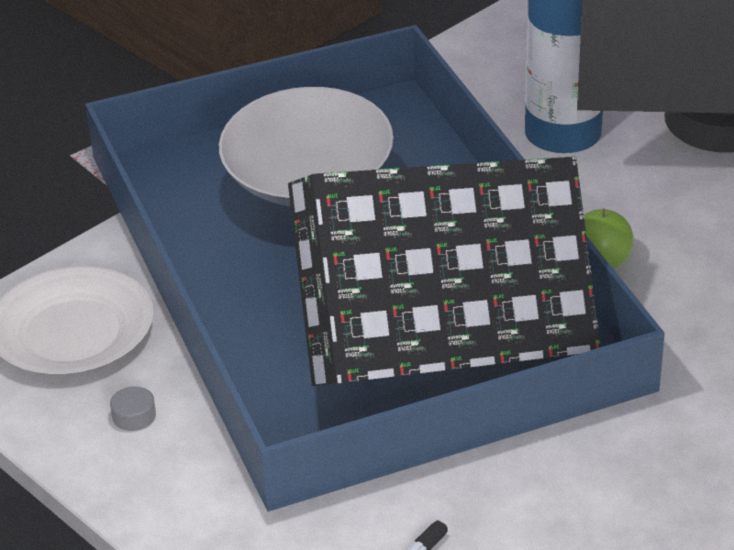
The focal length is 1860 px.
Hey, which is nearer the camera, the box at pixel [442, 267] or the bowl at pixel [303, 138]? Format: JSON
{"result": "box"}
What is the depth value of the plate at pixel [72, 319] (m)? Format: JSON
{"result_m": 1.90}
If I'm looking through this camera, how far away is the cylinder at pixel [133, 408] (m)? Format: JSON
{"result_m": 1.76}
